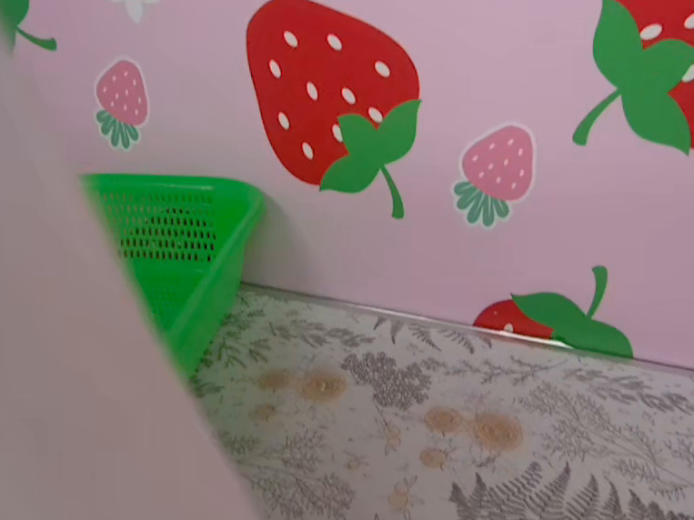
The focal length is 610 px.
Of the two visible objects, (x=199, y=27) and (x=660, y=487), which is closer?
(x=660, y=487)

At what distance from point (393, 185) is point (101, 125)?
34.2 centimetres

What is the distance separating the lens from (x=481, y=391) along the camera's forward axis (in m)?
0.509

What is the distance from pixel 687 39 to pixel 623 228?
0.154m

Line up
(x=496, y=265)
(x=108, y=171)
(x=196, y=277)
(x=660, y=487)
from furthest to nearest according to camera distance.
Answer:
(x=108, y=171), (x=196, y=277), (x=496, y=265), (x=660, y=487)

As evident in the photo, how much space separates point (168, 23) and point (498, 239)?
15.08 inches

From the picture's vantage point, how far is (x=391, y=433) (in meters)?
0.473

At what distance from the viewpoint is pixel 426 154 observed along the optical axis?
567 mm

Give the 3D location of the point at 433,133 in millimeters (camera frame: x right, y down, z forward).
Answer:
(81, -111, 555)

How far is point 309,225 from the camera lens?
642 millimetres

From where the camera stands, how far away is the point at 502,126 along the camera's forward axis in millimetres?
531

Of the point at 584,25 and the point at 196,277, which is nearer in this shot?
the point at 584,25

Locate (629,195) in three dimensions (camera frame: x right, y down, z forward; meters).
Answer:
(0.244, -0.054, 0.513)

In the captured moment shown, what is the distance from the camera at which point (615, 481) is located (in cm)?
42.5

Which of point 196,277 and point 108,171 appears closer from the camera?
point 196,277

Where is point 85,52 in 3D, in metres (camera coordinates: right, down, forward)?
(-0.279, -0.211, 0.658)

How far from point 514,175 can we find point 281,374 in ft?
0.865

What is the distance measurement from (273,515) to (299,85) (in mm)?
359

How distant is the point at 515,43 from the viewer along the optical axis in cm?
49.9

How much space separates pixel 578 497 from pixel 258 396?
253mm

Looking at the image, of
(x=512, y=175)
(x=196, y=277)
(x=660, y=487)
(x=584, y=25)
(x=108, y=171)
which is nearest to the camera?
(x=660, y=487)

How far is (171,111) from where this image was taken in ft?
2.132

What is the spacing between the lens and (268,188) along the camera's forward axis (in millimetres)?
643
